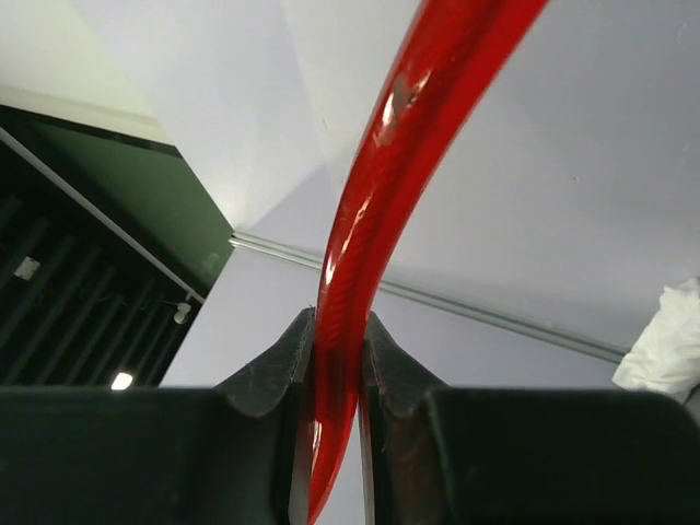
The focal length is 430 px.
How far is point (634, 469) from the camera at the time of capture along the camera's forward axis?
3.1 centimetres

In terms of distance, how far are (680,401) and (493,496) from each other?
0.72 meters

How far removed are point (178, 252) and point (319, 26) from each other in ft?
7.29

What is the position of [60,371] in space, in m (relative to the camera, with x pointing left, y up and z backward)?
(1.413, -0.518, -2.120)

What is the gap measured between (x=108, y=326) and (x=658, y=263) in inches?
102.01

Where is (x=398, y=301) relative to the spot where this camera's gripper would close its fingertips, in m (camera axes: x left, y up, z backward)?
(-0.130, -0.061, -0.858)

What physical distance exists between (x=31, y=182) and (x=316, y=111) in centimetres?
173.2

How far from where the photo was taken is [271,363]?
95mm

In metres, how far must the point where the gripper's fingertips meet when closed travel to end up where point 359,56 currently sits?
0.43

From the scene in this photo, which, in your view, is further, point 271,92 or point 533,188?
point 271,92

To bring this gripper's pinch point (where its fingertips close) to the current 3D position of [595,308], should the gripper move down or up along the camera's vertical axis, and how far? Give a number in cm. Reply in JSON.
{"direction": "down", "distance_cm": 5.6}

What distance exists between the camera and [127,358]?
2.50 metres

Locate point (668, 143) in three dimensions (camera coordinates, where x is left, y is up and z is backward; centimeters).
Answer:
(-31.7, 12.1, -41.6)

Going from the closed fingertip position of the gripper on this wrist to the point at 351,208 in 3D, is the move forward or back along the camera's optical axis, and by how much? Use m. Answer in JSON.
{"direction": "back", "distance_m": 0.068}

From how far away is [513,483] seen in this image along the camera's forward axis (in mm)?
30

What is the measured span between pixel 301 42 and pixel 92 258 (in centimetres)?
214.1

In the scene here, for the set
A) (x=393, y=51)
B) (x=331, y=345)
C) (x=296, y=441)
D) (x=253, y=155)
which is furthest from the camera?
(x=253, y=155)

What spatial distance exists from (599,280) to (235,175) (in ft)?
2.32

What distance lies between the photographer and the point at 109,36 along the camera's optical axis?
662 mm

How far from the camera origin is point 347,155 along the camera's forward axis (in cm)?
67.9

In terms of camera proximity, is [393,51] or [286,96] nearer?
[393,51]

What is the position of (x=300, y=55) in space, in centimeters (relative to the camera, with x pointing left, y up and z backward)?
(5.5, 26.5, -53.3)

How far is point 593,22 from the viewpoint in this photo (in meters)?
0.35

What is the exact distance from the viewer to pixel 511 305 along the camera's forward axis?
884 mm

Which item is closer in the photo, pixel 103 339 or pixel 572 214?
pixel 572 214

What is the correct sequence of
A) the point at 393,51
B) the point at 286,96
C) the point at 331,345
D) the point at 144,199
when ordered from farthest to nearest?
the point at 144,199, the point at 286,96, the point at 393,51, the point at 331,345

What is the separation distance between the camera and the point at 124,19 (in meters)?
0.61
